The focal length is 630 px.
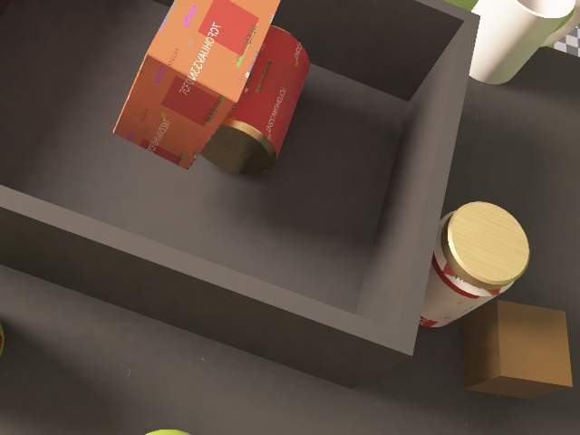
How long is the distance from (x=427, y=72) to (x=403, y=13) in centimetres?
7.0

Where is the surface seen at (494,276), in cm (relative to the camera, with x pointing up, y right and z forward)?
(-4.1, 14.0, 43.5)

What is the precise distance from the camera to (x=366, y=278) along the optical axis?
0.525 m

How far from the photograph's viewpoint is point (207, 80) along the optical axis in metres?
0.374

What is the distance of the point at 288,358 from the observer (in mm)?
470

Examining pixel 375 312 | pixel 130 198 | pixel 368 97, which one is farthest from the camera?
pixel 368 97

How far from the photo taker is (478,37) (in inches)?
24.66

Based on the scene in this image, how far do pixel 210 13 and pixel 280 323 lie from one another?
199 mm

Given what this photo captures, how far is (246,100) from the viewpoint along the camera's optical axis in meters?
0.491

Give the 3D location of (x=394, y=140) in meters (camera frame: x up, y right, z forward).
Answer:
(0.072, 0.099, 0.600)

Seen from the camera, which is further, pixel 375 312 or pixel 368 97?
pixel 368 97

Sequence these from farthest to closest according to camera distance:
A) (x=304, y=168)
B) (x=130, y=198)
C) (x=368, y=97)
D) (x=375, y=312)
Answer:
(x=368, y=97)
(x=304, y=168)
(x=130, y=198)
(x=375, y=312)

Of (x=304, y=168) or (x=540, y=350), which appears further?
(x=304, y=168)

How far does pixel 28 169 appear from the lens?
0.506 m

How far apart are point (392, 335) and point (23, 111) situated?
1.161 feet

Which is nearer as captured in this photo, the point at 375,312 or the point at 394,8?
the point at 375,312

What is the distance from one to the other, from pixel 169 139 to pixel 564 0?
0.416 metres

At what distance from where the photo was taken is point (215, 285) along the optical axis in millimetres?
380

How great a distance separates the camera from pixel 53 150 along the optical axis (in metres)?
0.517

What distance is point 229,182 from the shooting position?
0.542 m

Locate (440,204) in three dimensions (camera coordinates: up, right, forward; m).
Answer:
(0.009, 0.105, 0.440)

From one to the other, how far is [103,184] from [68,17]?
0.564 ft

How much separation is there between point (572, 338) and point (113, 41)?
48.8cm
